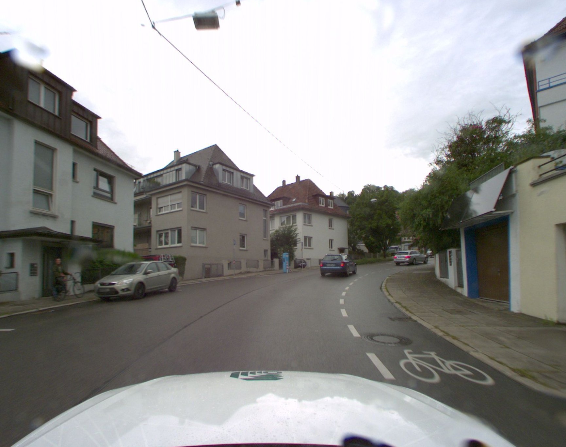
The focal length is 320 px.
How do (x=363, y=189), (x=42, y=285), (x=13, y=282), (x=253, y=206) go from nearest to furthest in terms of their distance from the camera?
(x=13, y=282) < (x=42, y=285) < (x=253, y=206) < (x=363, y=189)

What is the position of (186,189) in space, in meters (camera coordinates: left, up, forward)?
(8.20, 2.79, 25.97)

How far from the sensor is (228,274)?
27345 millimetres

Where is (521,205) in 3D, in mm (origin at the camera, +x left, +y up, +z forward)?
(-5563, 386, 8209)

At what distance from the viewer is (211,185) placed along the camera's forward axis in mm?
27730

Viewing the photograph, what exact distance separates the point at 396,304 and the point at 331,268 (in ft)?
32.7

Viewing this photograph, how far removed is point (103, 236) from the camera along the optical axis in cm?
1728

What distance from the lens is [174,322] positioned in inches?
266

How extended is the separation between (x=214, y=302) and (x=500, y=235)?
8465 millimetres

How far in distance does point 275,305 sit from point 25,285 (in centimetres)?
1019

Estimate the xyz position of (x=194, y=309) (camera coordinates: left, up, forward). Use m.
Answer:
(2.51, -2.37, 8.46)

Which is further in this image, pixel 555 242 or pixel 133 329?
pixel 555 242

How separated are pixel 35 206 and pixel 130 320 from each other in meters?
9.85

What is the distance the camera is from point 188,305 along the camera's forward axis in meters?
9.12

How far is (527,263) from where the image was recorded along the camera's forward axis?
7832 millimetres

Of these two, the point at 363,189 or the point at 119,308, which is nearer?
the point at 119,308

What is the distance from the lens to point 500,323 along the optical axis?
22.0 feet

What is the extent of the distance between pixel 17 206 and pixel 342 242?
134ft

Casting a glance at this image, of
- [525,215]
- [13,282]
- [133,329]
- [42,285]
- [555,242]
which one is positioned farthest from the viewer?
[42,285]

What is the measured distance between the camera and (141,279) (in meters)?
11.7

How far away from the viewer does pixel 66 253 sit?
43.8 ft

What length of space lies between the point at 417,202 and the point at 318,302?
237 inches

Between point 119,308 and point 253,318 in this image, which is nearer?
point 253,318
